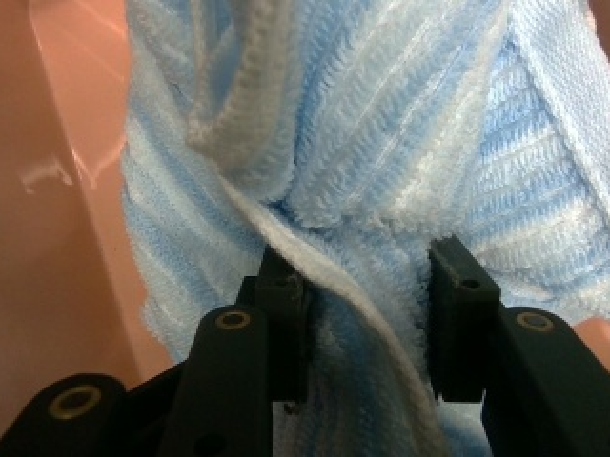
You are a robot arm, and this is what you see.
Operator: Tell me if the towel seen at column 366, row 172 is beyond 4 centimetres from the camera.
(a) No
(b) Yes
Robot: b
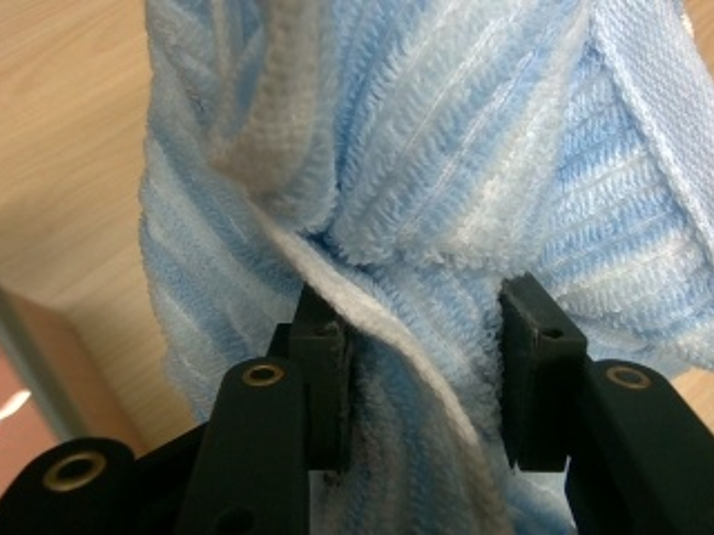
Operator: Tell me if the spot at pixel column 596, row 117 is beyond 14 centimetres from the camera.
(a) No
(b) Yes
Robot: a
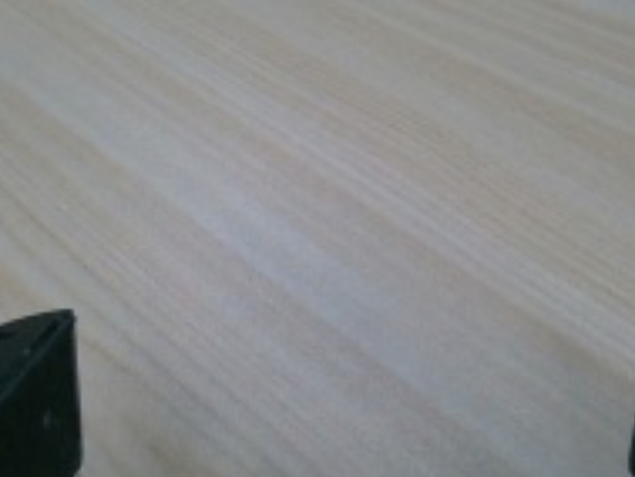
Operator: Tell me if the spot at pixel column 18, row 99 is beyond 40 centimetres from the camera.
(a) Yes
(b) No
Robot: b
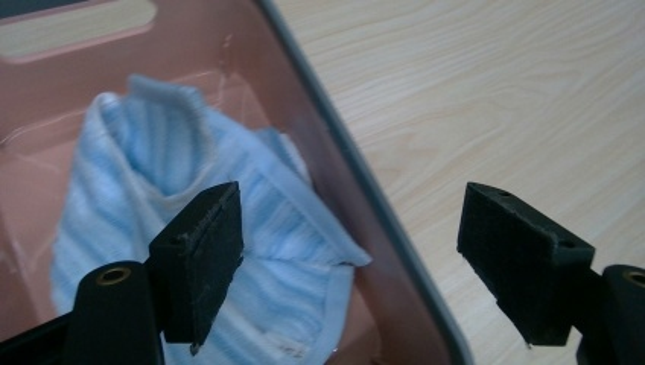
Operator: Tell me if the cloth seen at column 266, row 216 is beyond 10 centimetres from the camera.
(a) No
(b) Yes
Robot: b
